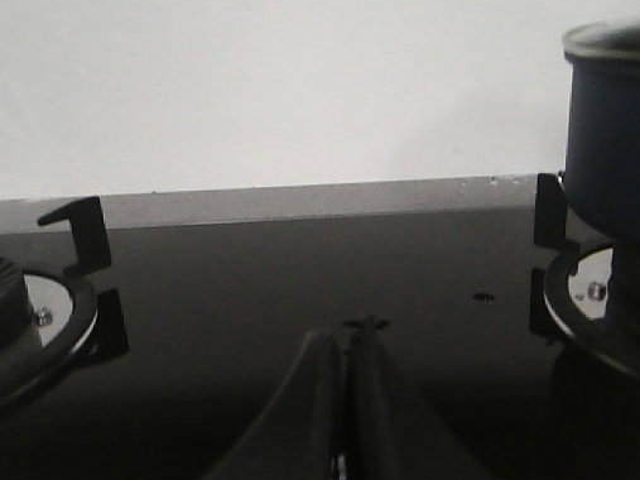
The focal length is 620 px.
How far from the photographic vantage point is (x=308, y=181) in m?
0.588

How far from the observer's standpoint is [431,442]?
0.079 meters

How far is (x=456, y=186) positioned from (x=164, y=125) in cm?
27.0

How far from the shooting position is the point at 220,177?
0.589 m

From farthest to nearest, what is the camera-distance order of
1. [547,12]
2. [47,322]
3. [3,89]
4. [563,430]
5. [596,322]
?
[3,89] → [547,12] → [47,322] → [596,322] → [563,430]

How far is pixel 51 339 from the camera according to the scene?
0.352 meters

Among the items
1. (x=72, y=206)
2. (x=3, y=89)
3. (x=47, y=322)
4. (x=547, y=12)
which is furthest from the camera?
(x=3, y=89)

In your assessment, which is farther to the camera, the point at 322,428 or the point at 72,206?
the point at 72,206

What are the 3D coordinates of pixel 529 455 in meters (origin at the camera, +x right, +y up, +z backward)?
(0.083, -0.085, -0.253)

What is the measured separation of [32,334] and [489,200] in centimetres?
34.7

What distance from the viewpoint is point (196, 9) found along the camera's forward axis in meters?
0.522

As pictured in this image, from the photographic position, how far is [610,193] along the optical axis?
0.281 metres

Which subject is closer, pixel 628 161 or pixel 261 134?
pixel 628 161

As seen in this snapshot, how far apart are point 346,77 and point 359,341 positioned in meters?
0.462

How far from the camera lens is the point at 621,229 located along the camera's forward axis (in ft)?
0.921

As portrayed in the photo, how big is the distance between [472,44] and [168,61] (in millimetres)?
265

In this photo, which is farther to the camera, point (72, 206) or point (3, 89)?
point (3, 89)

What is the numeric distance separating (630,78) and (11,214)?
51.6 centimetres

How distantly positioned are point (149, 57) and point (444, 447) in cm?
52.4

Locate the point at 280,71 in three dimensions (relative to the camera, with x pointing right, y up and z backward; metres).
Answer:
(-0.035, 0.149, -0.544)

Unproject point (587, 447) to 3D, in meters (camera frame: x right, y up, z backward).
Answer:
(0.107, -0.083, -0.254)

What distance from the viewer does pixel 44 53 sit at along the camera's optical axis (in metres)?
0.543

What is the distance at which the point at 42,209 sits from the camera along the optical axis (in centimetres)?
57.5
